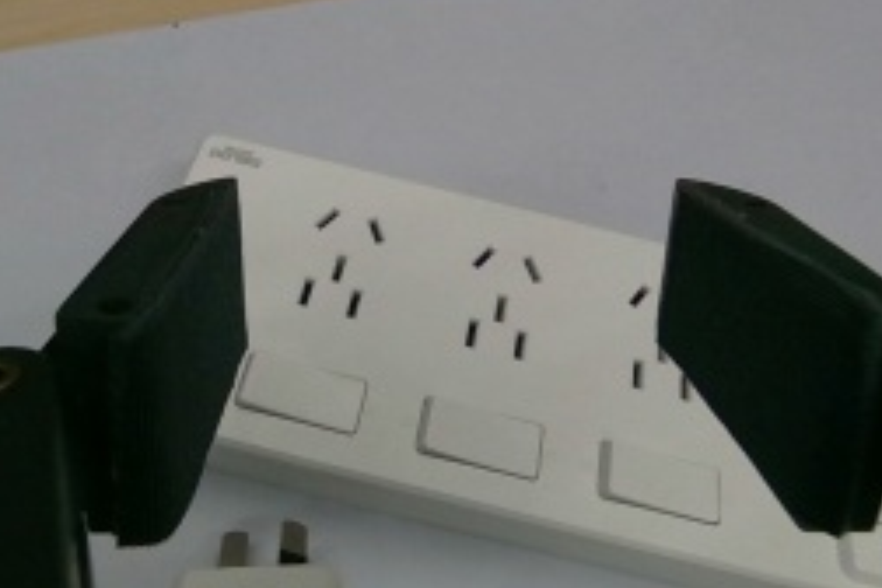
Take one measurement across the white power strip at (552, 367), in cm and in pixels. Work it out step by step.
Real span ~ 8.7 cm
Edge pixels: (510, 538), (587, 229)
Span in pixels = sqrt((587 - 510)**2 + (538 - 229)**2) = 318 px
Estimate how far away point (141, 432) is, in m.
0.073
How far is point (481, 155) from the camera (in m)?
0.262
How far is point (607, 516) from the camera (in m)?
0.176
